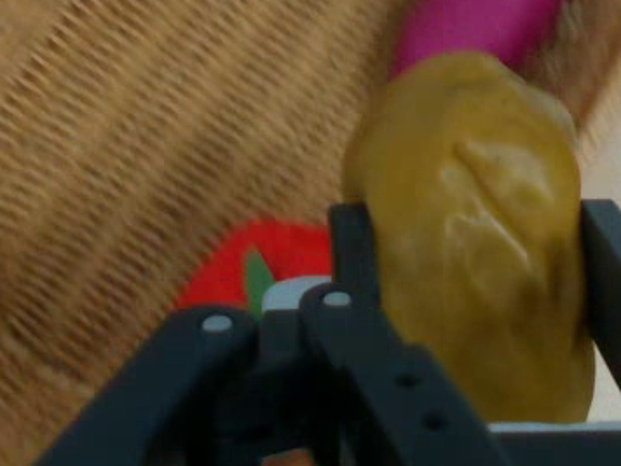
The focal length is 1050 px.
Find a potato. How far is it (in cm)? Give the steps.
Position in the image: (480, 229)
Endpoints: (376, 248), (578, 232)
Apparent size = sqrt((578 - 376)**2 + (248 - 232)**2) = 203 px
Physical size ~ 3.6 cm
Depth = focal length * physical size / apparent size = 1050 * 3.6 / 203 = 18.6 cm
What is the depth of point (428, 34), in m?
0.388
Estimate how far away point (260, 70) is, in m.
0.434
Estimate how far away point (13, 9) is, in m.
0.441
